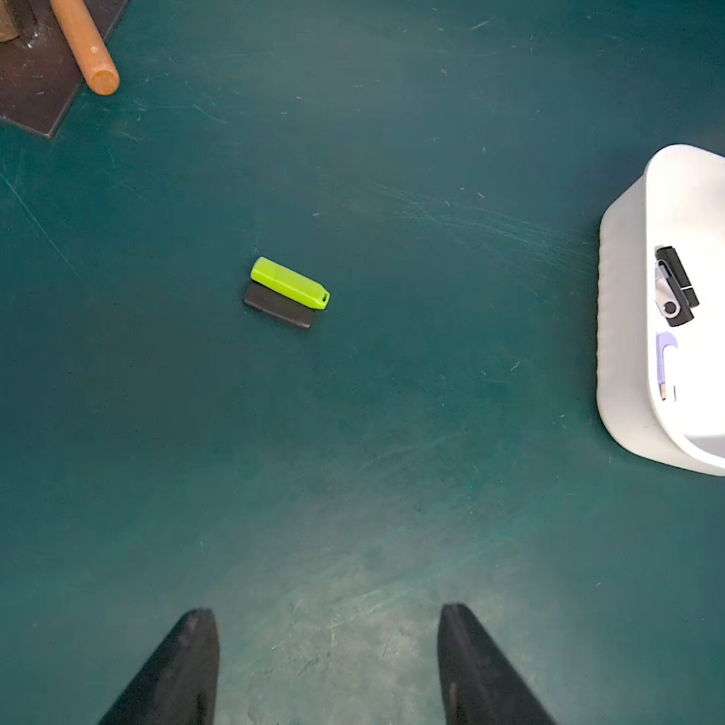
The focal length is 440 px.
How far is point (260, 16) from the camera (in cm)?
37.7
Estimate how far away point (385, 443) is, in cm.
31.1
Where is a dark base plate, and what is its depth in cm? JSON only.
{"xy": [14, 78], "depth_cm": 31.8}
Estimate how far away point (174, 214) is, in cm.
32.1
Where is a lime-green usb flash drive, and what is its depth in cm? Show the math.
Pixel: (269, 274)
Edges: (253, 266), (327, 302)
Apparent span = sqrt((327 - 253)^2 + (302 - 266)^2) = 82 px
Physical span: about 5.6 cm
Depth = focal length * physical span / apparent span = 440 * 5.6 / 82 = 30.0 cm
